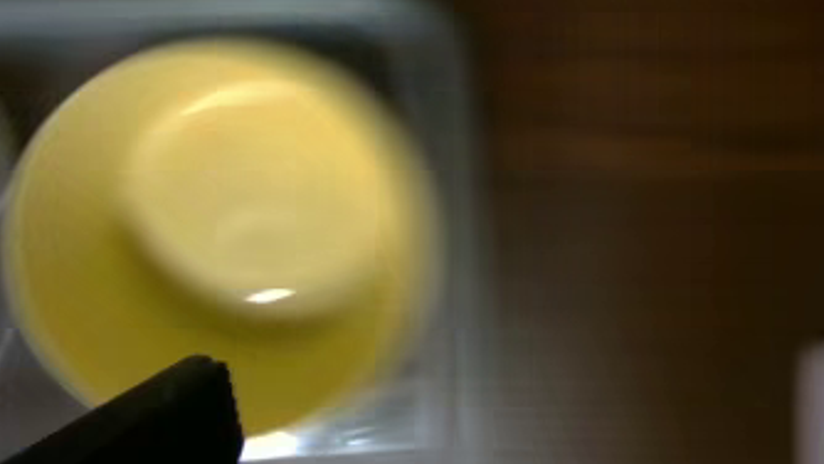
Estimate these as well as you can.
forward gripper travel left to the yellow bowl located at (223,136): 170 millimetres
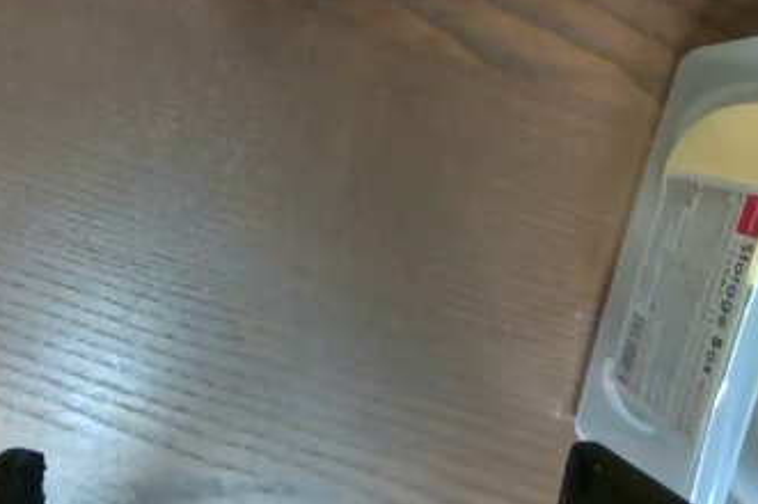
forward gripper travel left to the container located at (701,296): 125 millimetres
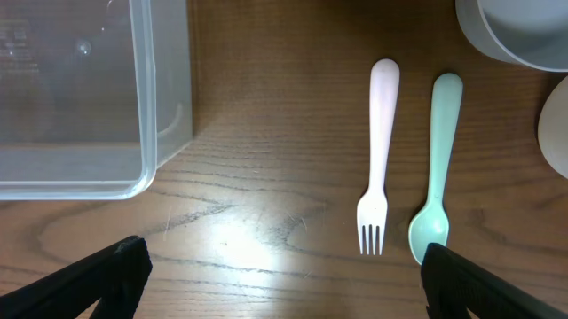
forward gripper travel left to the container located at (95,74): 169 millimetres
